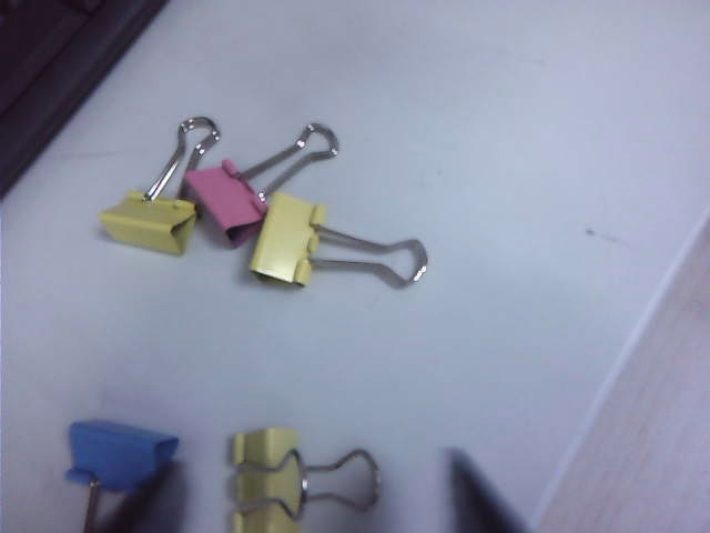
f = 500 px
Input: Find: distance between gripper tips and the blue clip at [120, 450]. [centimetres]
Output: 6.5 cm.
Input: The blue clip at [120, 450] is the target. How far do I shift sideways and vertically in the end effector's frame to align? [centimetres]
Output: Left: 5.4 cm, then down: 2.5 cm.
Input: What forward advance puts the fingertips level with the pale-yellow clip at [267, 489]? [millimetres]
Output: 18 mm.
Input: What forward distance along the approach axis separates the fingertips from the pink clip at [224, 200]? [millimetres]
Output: 75 mm.
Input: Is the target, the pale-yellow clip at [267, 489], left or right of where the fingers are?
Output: Left.
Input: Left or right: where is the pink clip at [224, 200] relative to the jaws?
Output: Left.
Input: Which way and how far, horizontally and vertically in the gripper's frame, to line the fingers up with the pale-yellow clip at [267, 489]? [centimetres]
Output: Left: 1.5 cm, then down: 2.9 cm.
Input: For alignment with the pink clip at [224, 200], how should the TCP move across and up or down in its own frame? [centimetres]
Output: Left: 3.3 cm, then up: 2.4 cm.
